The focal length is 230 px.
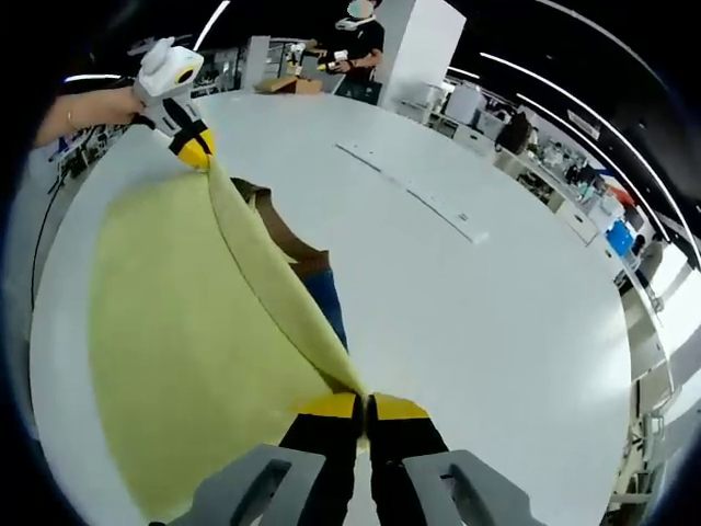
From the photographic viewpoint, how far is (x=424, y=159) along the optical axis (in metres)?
0.42

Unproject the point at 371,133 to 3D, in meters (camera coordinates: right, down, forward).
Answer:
(0.027, -0.368, 0.475)

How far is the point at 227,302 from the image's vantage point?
0.438ft

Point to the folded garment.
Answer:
(296, 263)

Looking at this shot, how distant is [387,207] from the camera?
25.7cm

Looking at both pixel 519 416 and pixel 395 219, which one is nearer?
pixel 519 416

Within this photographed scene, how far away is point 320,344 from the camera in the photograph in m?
0.13

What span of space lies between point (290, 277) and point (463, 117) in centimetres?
234.2

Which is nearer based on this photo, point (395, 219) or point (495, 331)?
point (495, 331)

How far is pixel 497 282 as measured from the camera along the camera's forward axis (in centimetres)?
22.3

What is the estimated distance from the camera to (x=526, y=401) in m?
0.14

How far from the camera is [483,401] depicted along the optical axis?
0.444ft

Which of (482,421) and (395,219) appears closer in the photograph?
(482,421)

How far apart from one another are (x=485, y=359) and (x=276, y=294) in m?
0.16

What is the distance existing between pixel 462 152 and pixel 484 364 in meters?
0.70

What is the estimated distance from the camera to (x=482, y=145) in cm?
156.1

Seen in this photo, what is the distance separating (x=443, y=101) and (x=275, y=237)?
2.50 m

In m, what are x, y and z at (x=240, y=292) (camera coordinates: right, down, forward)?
(-0.080, 0.005, 0.141)
